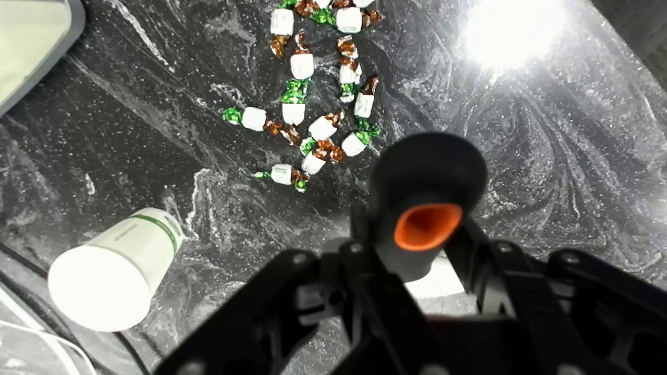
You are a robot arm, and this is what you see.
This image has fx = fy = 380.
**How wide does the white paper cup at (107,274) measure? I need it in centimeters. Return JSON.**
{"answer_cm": 8.3}

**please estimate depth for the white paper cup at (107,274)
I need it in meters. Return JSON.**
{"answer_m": 0.330}

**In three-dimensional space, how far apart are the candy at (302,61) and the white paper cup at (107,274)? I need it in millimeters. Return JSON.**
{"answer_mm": 253}

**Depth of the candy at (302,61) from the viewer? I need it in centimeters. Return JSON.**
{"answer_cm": 34.8}

